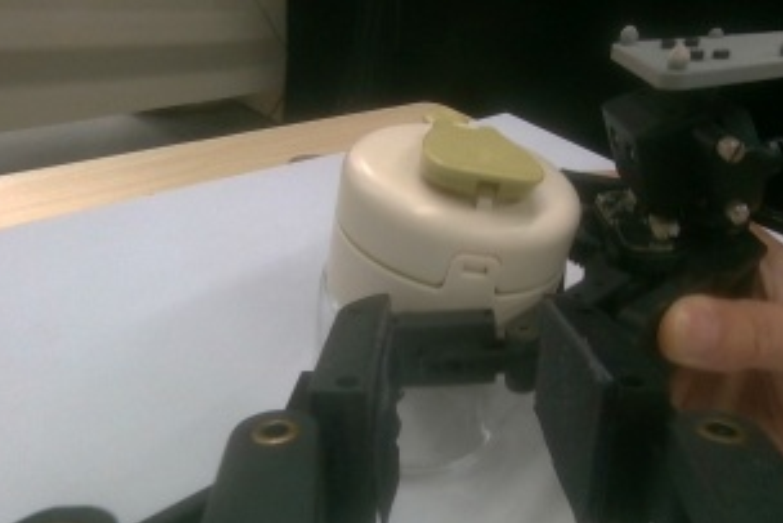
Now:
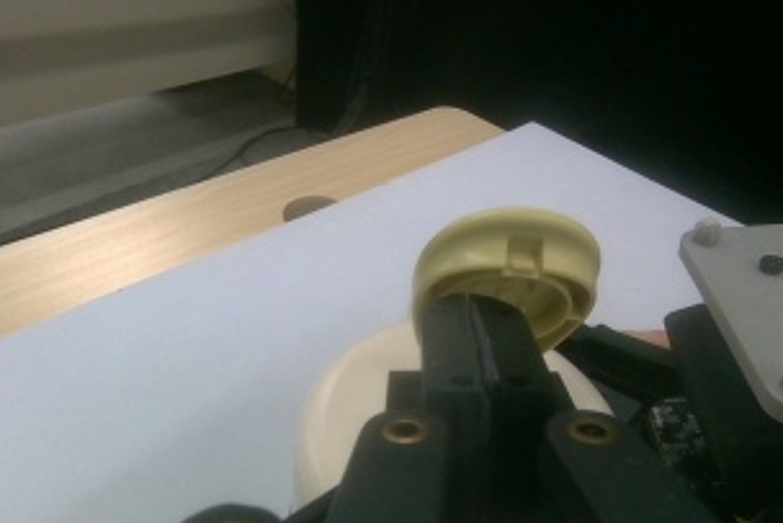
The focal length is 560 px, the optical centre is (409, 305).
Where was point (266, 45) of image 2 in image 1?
[254, 73]
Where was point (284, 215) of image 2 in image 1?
[288, 165]
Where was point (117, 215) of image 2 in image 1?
[139, 155]
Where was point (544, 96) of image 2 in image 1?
[515, 106]
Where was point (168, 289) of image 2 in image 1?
[193, 198]
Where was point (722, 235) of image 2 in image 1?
[638, 41]
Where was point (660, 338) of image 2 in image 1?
[605, 177]
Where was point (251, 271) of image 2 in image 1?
[263, 192]
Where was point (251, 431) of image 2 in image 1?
[269, 292]
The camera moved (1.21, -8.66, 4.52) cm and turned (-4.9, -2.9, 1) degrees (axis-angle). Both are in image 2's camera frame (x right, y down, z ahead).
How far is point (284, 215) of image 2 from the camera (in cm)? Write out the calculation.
Match in image 1: (288, 165)
Lens distortion: small
Without the rotation = (288, 165) rotated by (4.9, 2.9, -1) degrees = (312, 116)
Shift in y = 116 - 215 = -99 px
Pixels from centre = 116 - 305 = -189 px
Depth = (focal length * move down - pixels from centre * move ahead) / shift = (560 * (-8.66) - (-189) * 4.52) / (-99) = (-4849.6 - (-854.28)) / (-99) = -3995.32 / (-99) = 40.4 cm
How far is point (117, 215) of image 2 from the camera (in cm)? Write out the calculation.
Match in image 1: (139, 155)
Lens distortion: small
Without the rotation = (139, 155) rotated by (4.9, 2.9, -1) degrees = (164, 111)
Shift in y = 111 - 215 = -104 px
Pixels from centre = 111 - 305 = -194 px
Depth = (focal length * move down - pixels from centre * move ahead) / shift = (560 * (-8.66) - (-194) * 4.52) / (-104) = (-4849.6 - (-876.88)) / (-104) = -3972.72 / (-104) = 38.2 cm
